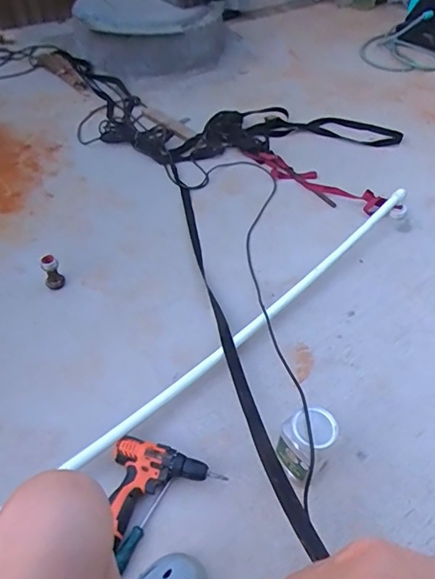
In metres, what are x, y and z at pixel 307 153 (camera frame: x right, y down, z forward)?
(0.309, -0.468, 1.576)

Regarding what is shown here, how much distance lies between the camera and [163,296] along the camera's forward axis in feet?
3.686

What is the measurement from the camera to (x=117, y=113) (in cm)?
177.1

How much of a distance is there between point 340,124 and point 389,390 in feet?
3.734

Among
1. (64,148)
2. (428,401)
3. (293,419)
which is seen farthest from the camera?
(64,148)

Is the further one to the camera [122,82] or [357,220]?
[122,82]

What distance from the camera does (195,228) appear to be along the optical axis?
133.7 cm

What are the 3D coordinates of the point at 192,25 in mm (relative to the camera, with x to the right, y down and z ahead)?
(-104, -1120, 1942)

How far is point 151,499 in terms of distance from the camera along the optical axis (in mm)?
819

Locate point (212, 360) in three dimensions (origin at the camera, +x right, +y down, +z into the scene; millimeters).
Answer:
(-11, 156, 1000)

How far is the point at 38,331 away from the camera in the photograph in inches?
42.83

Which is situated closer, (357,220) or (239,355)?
(239,355)

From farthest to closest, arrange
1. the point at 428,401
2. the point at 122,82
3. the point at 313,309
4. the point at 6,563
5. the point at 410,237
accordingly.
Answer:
1. the point at 122,82
2. the point at 410,237
3. the point at 313,309
4. the point at 428,401
5. the point at 6,563

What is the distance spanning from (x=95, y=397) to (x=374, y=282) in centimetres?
75.4

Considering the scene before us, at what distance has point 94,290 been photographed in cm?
115.7

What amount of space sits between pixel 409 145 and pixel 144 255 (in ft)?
3.662

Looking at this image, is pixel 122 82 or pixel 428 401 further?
pixel 122 82

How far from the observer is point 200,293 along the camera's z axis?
113.5cm

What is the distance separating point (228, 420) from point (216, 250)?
0.504 m

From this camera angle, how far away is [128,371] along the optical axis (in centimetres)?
101.7

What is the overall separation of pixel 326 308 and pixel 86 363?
589mm

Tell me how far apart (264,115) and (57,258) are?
1.027 meters

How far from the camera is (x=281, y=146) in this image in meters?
1.582
